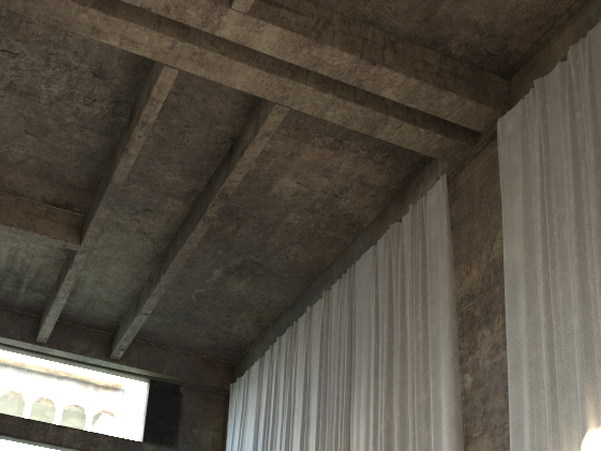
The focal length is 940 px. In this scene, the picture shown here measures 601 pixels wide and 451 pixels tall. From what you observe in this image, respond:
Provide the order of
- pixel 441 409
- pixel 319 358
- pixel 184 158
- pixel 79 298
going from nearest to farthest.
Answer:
pixel 441 409, pixel 184 158, pixel 319 358, pixel 79 298

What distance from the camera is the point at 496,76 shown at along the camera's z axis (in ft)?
39.6

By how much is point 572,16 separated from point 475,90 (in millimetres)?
1302

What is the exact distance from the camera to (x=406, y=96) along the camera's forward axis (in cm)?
1165

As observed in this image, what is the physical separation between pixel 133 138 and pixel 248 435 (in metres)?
6.54

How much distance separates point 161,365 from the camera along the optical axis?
18346mm

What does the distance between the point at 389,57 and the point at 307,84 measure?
38.8 inches

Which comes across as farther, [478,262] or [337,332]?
[337,332]

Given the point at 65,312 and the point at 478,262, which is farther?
the point at 65,312

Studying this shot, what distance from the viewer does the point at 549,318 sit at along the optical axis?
374 inches

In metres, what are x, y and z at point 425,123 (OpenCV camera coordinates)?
(1.54, -1.22, 12.15)

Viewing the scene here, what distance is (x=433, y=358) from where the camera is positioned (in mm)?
11378

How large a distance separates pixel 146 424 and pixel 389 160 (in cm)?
773

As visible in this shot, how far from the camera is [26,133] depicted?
1335 cm

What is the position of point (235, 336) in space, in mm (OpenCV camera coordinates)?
(-1258, 2126, 18098)

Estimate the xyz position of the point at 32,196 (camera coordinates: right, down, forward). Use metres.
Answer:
(-4.08, -0.43, 14.57)

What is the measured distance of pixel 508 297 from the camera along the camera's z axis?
10.3 metres

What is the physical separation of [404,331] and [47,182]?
5830mm

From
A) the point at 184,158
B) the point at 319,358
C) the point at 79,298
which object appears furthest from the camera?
the point at 79,298

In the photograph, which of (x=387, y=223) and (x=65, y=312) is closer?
(x=387, y=223)

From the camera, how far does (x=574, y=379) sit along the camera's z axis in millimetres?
8928

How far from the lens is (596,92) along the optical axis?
10.1 meters

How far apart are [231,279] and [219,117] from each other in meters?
4.12
